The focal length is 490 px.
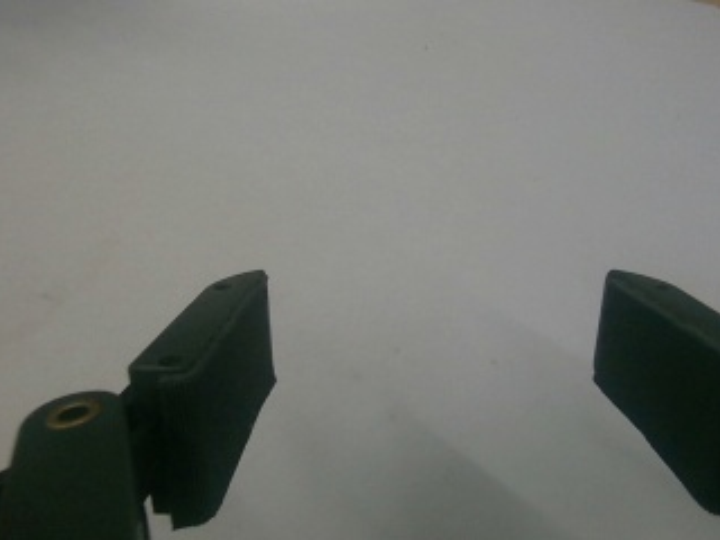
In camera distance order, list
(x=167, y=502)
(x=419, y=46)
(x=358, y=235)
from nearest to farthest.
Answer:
(x=167, y=502) → (x=358, y=235) → (x=419, y=46)

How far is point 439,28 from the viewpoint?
0.311m

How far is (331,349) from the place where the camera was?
0.503ft

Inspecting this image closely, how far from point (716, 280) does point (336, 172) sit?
15.1 centimetres

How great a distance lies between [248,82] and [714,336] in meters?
0.256

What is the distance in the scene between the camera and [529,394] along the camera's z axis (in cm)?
14.0

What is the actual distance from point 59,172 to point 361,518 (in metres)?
0.195

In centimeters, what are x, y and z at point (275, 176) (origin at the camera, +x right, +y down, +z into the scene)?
(-3.6, -4.0, 21.3)

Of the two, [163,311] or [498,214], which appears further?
[498,214]

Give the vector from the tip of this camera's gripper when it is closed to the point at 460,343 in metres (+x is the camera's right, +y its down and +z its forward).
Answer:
(0.018, 0.017, 0.042)

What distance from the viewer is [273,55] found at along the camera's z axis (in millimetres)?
291

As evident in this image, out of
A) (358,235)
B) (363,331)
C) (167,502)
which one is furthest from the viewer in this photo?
(358,235)

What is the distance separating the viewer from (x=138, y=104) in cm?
25.6

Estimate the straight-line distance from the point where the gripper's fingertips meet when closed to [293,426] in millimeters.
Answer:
55

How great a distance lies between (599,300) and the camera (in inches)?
6.38

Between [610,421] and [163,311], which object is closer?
[610,421]

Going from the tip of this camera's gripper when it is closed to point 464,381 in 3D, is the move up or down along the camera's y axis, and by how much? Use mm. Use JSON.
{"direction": "down", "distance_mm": 27}

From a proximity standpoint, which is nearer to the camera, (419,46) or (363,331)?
(363,331)

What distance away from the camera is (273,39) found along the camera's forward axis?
305 mm

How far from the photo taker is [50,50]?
0.987 feet

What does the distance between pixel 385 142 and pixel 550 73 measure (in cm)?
11.5

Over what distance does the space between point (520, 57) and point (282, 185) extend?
0.171 metres

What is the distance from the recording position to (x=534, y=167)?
21.2cm

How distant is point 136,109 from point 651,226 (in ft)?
0.809

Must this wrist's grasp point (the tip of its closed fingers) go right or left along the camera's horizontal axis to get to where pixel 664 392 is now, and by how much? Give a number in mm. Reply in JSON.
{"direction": "right", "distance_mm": 36}

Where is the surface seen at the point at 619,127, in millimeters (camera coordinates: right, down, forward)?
(126, -69, 231)

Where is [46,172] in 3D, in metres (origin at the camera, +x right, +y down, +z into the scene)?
(-0.138, -0.043, 0.219)
